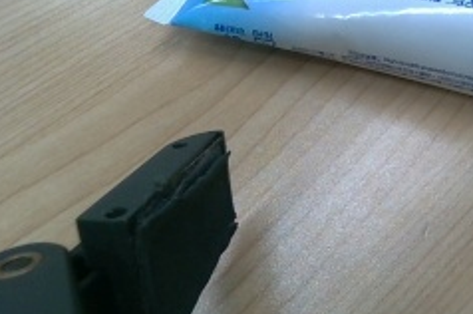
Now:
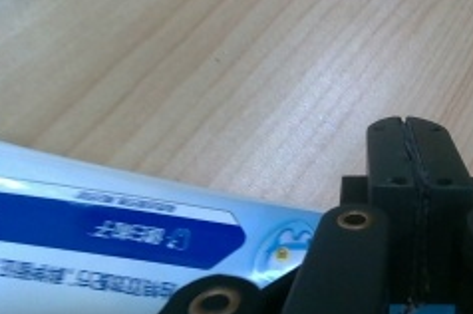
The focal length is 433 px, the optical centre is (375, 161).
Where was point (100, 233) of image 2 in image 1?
out of view
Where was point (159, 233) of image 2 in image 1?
out of view
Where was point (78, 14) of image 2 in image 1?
out of view
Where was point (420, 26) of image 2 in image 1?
out of view
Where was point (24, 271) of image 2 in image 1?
out of view
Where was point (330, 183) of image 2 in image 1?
out of view
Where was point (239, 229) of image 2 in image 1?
out of view
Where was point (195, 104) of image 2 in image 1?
out of view
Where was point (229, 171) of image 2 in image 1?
out of view
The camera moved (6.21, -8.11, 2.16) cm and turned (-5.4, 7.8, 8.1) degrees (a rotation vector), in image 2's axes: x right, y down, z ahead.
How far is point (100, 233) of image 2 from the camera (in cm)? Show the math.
Same point in image 1: out of view, so can't triangulate
Depth ≈ 9.5 cm
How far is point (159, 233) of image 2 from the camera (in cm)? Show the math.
Same point in image 1: out of view, so can't triangulate
Depth ≈ 9.5 cm
